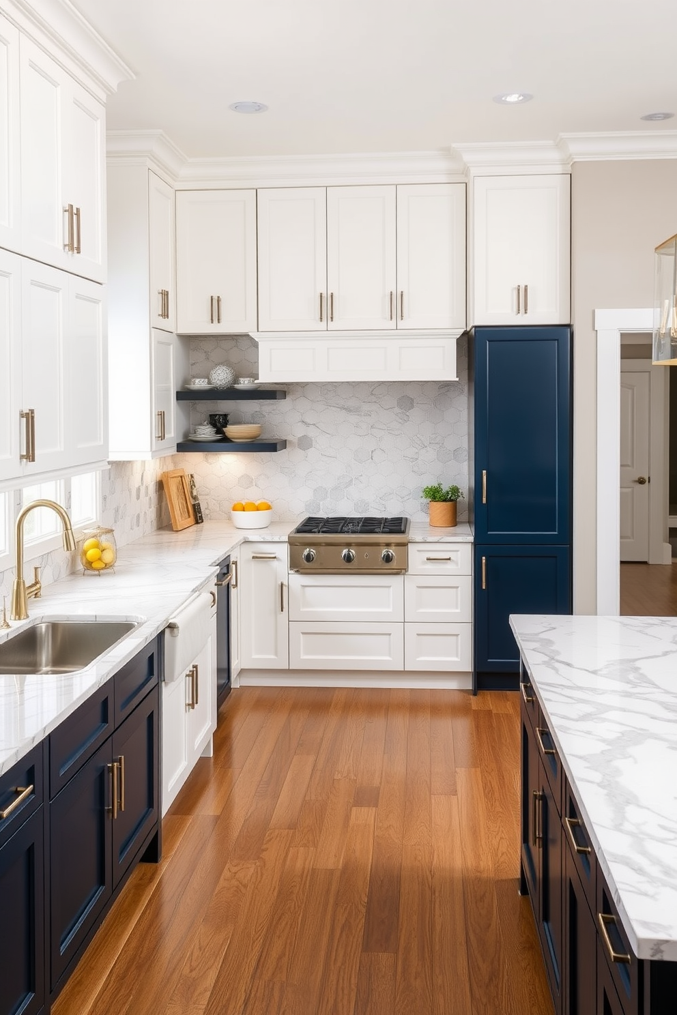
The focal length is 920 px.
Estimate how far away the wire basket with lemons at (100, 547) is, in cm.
389.1
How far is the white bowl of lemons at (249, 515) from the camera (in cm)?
519.5
